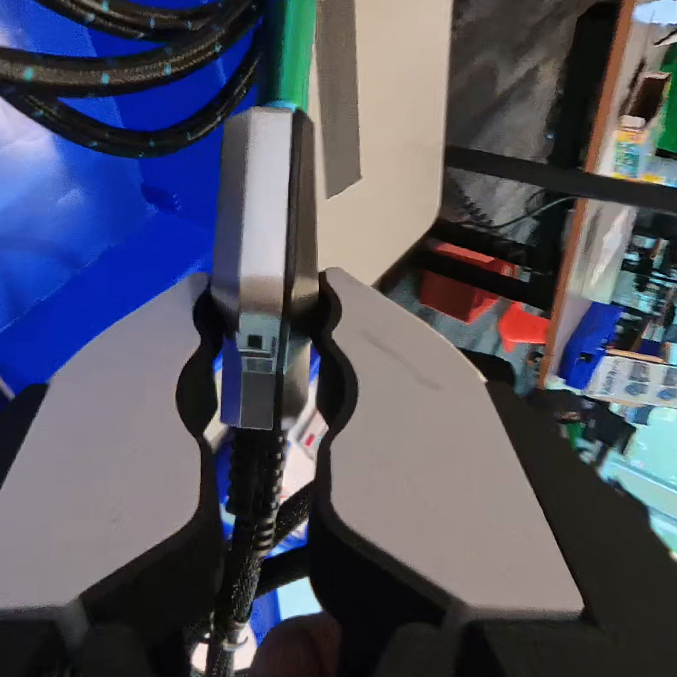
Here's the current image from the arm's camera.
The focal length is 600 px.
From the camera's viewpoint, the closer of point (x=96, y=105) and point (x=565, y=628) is point (x=565, y=628).
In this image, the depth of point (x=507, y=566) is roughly 7.0 cm.
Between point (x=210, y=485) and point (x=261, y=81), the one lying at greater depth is point (x=261, y=81).
